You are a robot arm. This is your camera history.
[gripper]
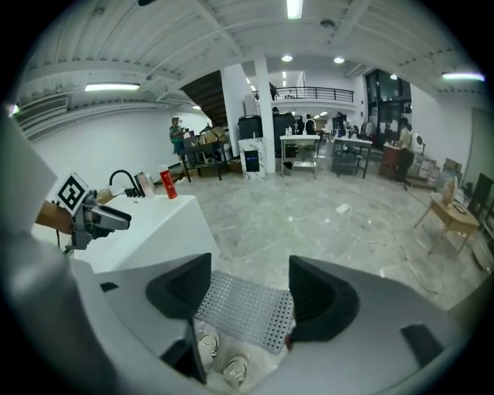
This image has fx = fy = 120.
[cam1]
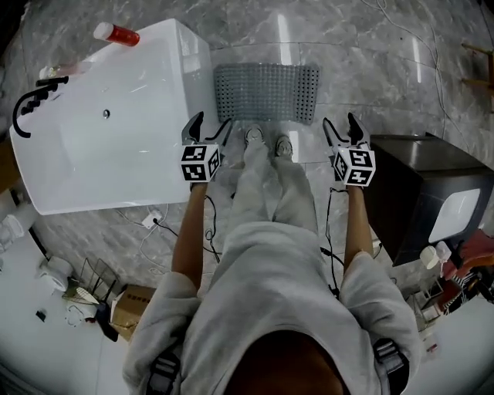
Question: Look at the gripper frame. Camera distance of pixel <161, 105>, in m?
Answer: 2.55

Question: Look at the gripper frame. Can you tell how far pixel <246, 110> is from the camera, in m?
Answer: 3.26

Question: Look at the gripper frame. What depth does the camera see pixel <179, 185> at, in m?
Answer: 2.74

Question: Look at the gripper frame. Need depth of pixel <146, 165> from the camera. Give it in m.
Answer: 2.88

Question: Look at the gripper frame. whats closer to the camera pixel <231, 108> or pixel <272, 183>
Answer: pixel <272, 183>

